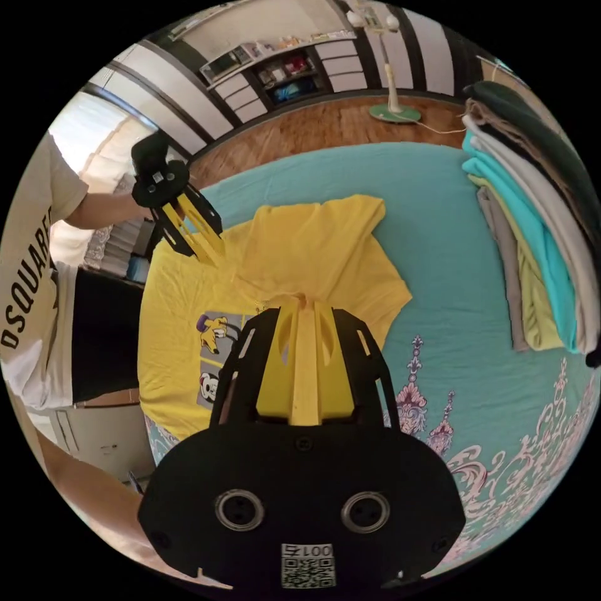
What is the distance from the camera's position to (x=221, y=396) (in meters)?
0.063

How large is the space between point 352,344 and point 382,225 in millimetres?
230

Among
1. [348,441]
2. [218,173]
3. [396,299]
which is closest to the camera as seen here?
[348,441]

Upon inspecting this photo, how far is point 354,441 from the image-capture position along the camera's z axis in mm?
43

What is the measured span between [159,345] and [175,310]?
0.362ft

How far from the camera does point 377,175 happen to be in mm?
260

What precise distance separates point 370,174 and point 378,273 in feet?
0.672

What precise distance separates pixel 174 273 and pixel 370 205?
0.459 meters

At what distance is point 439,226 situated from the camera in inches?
8.10

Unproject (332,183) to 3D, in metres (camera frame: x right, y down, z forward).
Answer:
(0.061, -0.222, 0.293)

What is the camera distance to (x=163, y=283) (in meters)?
0.388

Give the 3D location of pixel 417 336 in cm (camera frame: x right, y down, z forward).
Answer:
(14.8, 4.4, 19.1)

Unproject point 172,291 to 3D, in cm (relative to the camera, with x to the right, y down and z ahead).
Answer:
(-31.9, -2.6, 37.3)

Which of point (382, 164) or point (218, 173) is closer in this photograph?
point (382, 164)

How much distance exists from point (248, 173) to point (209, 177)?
6.954 ft

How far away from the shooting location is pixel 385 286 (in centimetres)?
21.4

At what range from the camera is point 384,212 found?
0.237 meters

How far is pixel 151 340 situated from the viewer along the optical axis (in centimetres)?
37.1

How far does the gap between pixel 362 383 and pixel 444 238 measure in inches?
10.29

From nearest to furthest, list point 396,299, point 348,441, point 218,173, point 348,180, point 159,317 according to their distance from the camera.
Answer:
point 348,441 < point 396,299 < point 348,180 < point 159,317 < point 218,173

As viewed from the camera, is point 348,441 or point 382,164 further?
point 382,164

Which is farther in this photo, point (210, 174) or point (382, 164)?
point (210, 174)

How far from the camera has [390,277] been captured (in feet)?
0.703
